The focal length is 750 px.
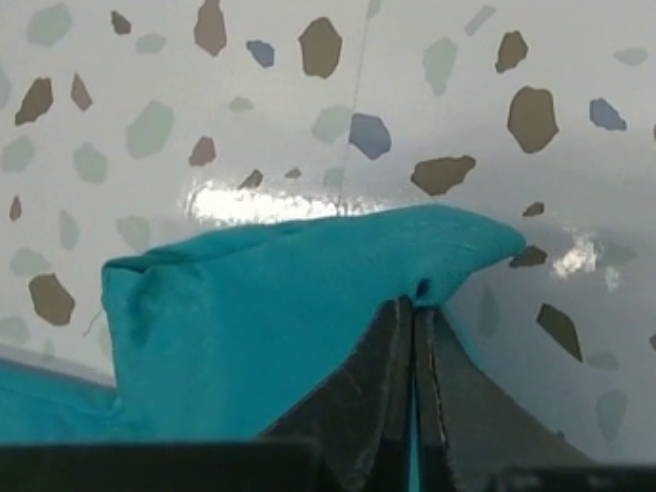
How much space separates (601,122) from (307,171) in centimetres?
9.0

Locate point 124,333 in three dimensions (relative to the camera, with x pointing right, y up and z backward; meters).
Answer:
(-0.064, -0.028, -0.249)

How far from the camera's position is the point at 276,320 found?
224 millimetres

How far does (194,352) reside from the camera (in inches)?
9.46

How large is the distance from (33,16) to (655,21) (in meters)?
0.212

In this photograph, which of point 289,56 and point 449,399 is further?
point 289,56

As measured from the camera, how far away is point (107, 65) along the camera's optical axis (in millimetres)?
265

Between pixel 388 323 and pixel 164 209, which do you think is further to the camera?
pixel 164 209

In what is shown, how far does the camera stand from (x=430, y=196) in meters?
0.220

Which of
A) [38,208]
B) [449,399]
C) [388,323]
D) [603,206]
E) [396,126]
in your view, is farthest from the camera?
[38,208]

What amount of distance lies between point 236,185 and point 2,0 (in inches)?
4.67

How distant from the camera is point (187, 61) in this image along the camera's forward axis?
0.253 metres

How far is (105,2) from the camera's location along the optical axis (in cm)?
26.6

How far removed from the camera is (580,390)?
0.665 ft

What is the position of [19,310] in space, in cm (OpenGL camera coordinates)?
(-10.8, -2.3, -27.8)

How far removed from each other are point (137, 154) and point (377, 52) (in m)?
0.090

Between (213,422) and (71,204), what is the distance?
9.3 cm

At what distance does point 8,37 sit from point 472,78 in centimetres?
17.2

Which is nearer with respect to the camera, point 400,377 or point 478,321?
point 400,377

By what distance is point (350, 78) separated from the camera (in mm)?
230

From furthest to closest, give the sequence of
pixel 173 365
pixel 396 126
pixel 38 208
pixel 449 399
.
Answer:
pixel 38 208 > pixel 173 365 > pixel 396 126 > pixel 449 399

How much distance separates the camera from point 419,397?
0.313 feet

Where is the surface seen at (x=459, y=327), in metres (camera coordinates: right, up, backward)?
(0.038, -0.024, -0.216)
